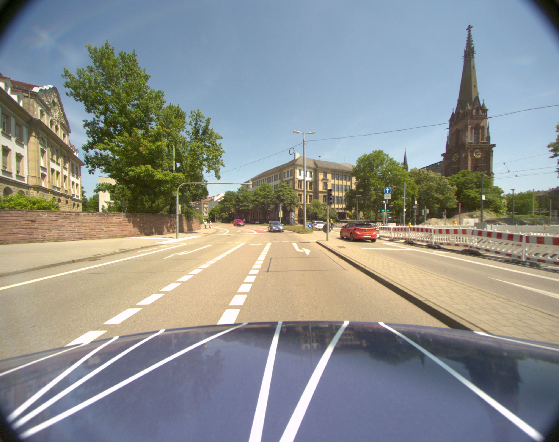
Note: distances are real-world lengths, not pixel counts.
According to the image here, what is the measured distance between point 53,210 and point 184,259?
1345cm

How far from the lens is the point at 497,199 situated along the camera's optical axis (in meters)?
65.6

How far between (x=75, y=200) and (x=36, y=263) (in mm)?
50712

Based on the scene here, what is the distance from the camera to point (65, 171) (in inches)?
1461

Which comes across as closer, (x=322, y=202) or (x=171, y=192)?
(x=171, y=192)

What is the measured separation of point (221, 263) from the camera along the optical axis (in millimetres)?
7855

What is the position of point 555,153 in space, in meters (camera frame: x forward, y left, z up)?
(34.19, -47.80, 12.05)

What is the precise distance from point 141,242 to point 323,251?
14430 millimetres

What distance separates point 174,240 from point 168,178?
8893 millimetres

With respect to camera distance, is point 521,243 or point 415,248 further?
point 415,248

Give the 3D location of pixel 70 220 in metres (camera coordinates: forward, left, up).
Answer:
(14.82, 15.87, 0.23)

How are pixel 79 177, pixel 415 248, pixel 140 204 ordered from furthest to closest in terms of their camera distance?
pixel 79 177, pixel 140 204, pixel 415 248

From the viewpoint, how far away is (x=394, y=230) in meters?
14.9

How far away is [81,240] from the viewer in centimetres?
1533

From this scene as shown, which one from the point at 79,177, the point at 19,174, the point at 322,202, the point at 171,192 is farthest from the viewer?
the point at 322,202

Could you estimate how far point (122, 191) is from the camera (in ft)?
59.6

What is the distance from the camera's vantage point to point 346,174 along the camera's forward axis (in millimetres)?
72453

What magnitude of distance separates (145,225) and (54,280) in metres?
15.6

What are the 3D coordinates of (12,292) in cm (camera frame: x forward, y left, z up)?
(500, 682, -177)

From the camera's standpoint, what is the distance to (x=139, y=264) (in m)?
8.07

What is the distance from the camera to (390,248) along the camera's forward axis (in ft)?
37.1

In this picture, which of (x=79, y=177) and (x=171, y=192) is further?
(x=79, y=177)

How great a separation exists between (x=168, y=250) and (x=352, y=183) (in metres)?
71.7
